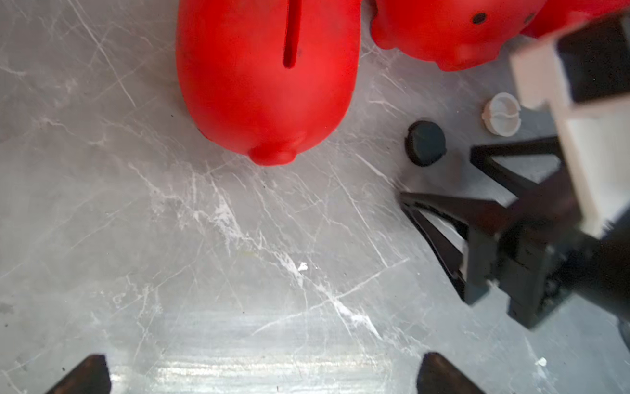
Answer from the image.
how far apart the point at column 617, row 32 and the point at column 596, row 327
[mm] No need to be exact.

312 mm or so.

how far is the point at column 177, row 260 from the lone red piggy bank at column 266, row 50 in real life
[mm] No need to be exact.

About 143 mm, straight-line.

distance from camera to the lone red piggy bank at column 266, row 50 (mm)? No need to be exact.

Looks like 132 mm.

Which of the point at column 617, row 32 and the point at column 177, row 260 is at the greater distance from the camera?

Farther: the point at column 177, row 260

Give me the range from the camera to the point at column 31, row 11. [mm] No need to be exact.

Approximately 173 mm.

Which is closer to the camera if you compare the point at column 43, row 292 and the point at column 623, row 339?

The nearer one is the point at column 43, row 292.

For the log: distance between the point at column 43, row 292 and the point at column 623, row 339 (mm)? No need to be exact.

Approximately 513 mm.

